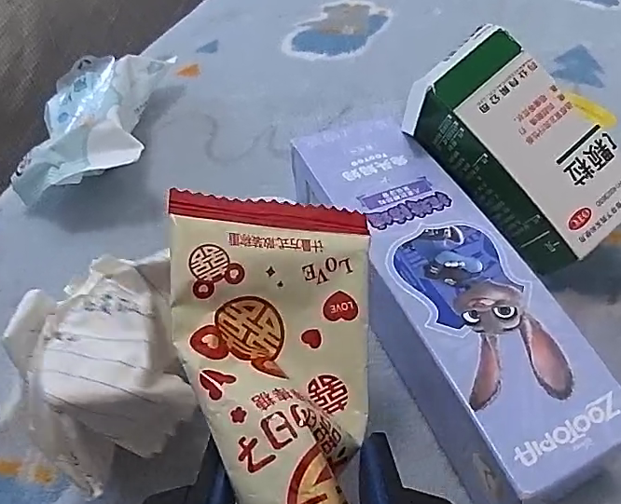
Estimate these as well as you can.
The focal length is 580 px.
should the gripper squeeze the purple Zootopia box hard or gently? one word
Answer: gently
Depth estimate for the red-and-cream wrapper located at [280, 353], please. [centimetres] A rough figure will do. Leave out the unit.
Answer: 12
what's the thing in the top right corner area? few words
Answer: green and white box
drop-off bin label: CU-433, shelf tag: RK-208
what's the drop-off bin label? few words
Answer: CU-433
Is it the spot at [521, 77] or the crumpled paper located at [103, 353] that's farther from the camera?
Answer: spot at [521, 77]
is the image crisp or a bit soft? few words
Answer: a bit soft
